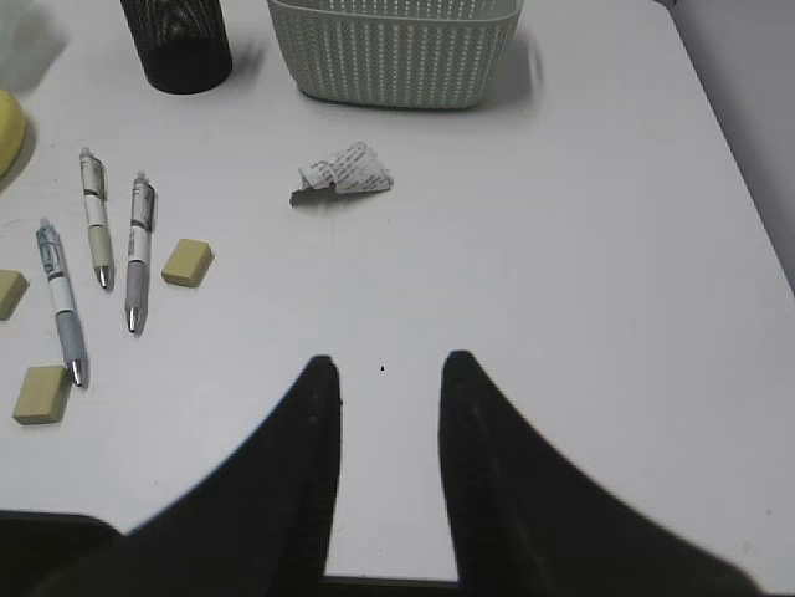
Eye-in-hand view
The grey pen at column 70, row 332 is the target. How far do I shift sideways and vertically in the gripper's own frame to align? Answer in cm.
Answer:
Left: 19.1 centimeters, down: 11.1 centimeters
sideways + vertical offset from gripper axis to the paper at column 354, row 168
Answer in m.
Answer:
Left: 0.022 meters, down: 0.039 meters
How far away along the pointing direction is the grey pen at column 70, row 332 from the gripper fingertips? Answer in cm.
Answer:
Approximately 22.8 centimeters
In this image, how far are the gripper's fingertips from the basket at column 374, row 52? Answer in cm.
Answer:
Approximately 39.1 centimeters
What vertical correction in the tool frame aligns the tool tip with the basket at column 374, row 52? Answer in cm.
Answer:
Up: 3.5 centimeters
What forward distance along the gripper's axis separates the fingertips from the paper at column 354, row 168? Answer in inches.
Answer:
Approximately 13.2 inches
